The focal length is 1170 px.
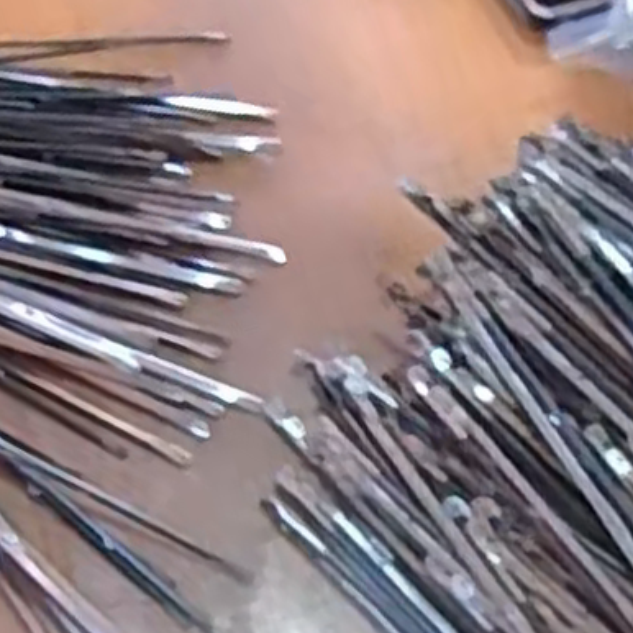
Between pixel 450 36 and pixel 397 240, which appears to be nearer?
pixel 397 240

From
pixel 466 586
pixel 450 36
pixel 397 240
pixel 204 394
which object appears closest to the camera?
pixel 466 586

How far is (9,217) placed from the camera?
1.452ft

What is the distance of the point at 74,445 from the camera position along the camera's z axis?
0.405 m

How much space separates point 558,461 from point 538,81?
19.9cm

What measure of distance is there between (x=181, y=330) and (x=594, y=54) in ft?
0.680

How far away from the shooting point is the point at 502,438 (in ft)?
1.271

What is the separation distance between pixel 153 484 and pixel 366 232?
13.6 cm

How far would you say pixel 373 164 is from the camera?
1.599 ft

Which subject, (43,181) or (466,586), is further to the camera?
(43,181)

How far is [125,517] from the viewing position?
38.7 centimetres

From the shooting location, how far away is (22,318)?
0.421 m

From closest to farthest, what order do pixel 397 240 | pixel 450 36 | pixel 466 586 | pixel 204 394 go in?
pixel 466 586 < pixel 204 394 < pixel 397 240 < pixel 450 36

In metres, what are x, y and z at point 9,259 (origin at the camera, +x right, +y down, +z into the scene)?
(-0.116, -0.022, 0.432)

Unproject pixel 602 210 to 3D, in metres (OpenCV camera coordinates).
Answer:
(0.095, -0.036, 0.411)

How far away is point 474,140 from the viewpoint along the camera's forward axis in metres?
0.500

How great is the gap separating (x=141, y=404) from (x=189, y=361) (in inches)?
1.02

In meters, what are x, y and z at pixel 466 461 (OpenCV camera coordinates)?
(0.047, 0.047, 0.388)

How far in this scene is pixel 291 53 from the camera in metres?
0.515

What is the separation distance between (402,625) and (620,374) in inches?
4.13

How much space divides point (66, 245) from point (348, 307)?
11.0cm

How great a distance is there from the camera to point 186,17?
515mm
